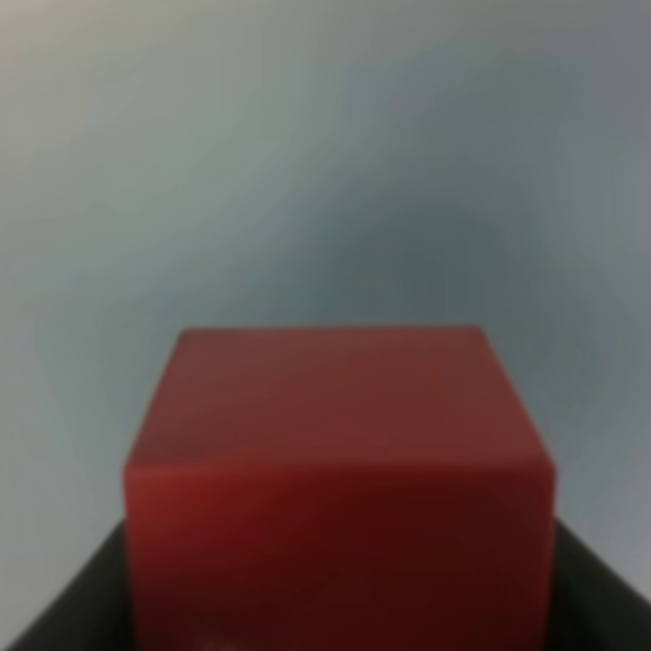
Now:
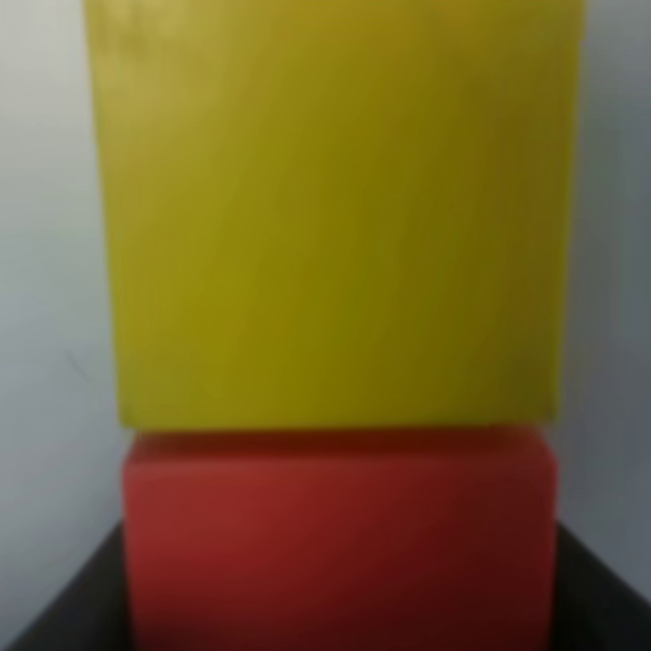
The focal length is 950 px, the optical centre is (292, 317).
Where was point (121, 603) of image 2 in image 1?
moved
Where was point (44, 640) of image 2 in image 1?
on the gripper
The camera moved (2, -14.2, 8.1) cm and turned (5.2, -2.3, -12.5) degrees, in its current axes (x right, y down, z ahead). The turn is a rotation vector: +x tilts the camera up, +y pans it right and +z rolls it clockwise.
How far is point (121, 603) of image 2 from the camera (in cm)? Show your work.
In image 1: it moved, so can't triangulate
Depth by eye ≈ 10.2 cm
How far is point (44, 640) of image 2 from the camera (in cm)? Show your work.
In image 1: it moves with the camera, so can't triangulate
Depth by eye ≈ 9.4 cm
